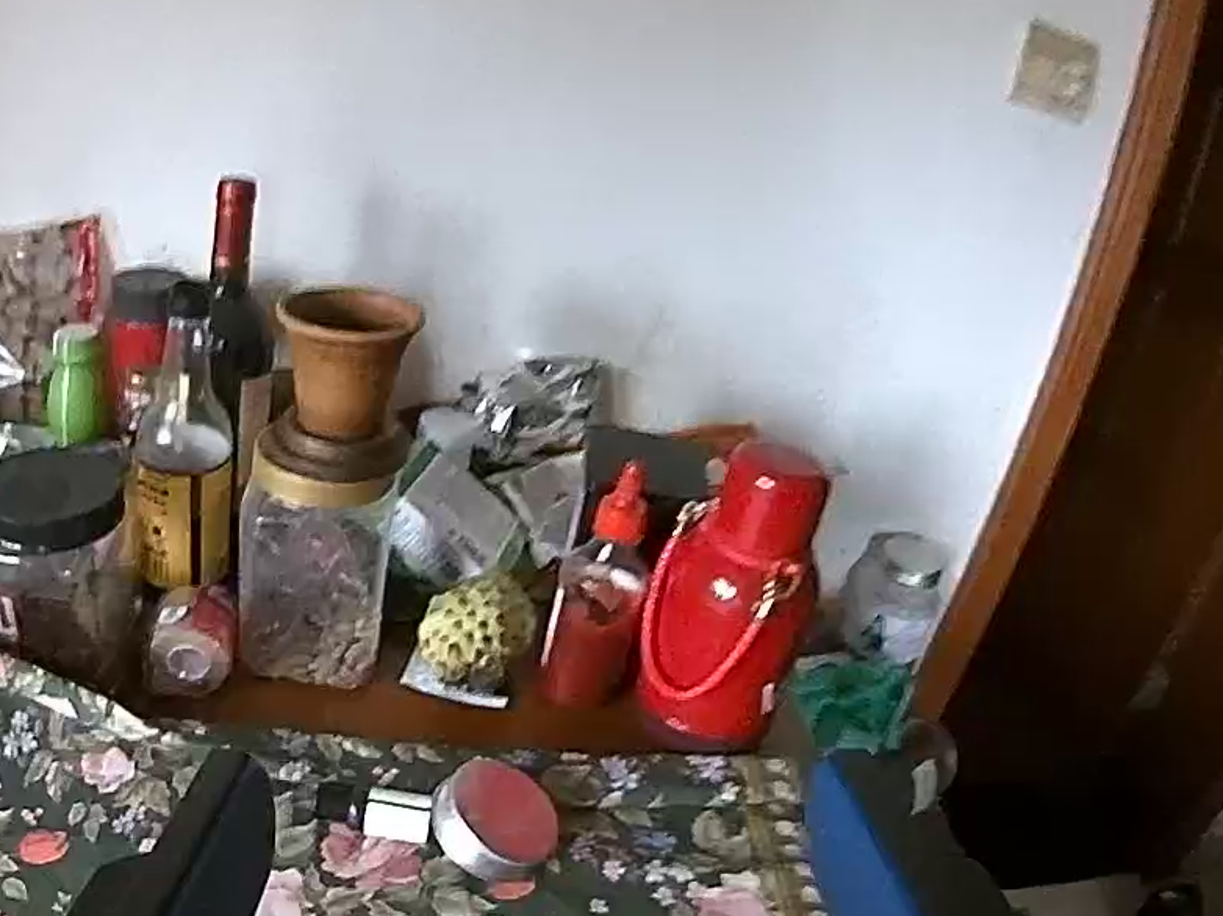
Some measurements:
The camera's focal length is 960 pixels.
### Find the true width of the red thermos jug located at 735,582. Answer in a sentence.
To grasp the red thermos jug located at 735,582, the gripper must open about 100 millimeters.

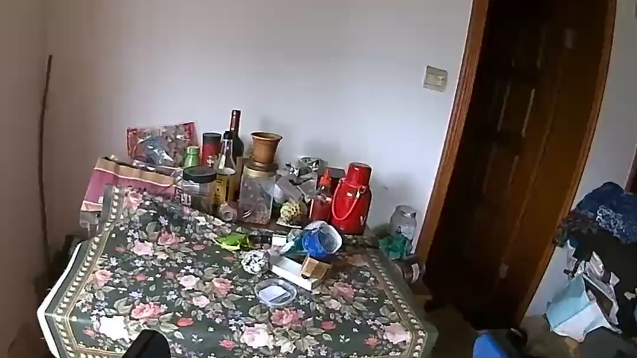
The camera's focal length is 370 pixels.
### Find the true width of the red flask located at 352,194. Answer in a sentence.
To grasp the red flask located at 352,194, the gripper must open about 105 millimeters.

